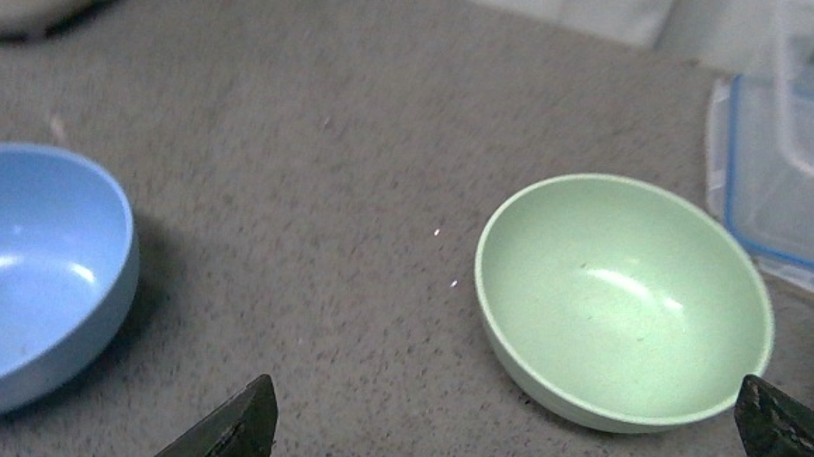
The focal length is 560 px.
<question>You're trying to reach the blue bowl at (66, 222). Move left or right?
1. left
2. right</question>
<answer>1. left</answer>
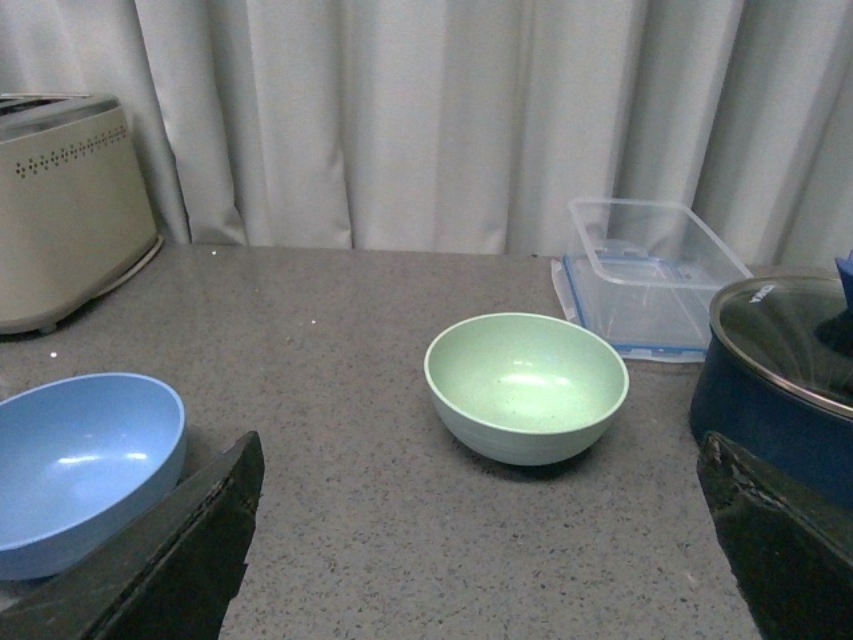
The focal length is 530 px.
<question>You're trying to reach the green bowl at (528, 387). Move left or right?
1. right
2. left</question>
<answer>1. right</answer>
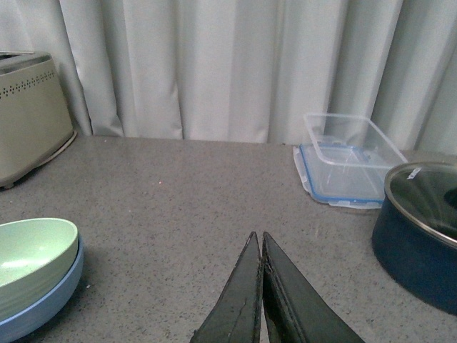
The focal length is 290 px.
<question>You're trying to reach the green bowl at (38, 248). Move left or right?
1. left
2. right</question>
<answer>1. left</answer>
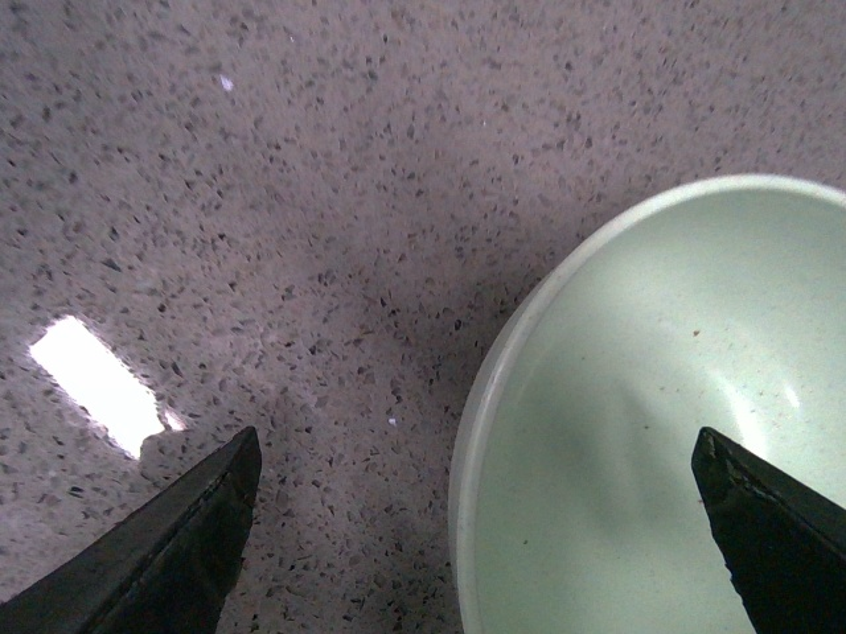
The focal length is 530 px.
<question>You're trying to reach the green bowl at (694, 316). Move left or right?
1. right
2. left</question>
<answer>1. right</answer>
